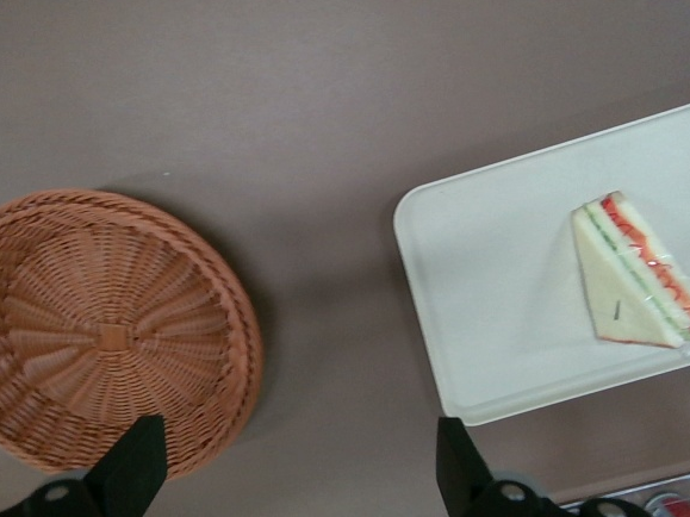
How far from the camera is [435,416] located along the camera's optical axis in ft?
1.635

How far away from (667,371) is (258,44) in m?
0.528

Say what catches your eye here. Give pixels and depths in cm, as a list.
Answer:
- tray (478, 282): 46.0 cm
- basket (98, 329): 44.4 cm
- sandwich (635, 275): 39.7 cm

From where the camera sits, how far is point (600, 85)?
419 millimetres

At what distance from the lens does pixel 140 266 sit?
42.8 cm

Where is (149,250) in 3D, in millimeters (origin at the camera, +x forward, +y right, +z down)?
(423, -180, -7)

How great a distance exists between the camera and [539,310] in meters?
0.470

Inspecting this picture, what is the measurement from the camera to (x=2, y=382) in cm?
43.7

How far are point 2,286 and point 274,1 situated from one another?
35.6 centimetres

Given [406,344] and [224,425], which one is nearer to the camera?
[224,425]

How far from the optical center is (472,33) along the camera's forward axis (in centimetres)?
40.5

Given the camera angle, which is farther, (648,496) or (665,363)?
(648,496)

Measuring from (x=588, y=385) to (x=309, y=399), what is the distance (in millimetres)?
300

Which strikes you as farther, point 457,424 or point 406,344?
point 406,344

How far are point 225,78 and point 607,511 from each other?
407 millimetres

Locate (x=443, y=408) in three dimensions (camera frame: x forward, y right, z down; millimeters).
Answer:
(488, 105, 160)

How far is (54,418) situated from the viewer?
45.8 cm

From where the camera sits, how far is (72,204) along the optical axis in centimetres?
36.8
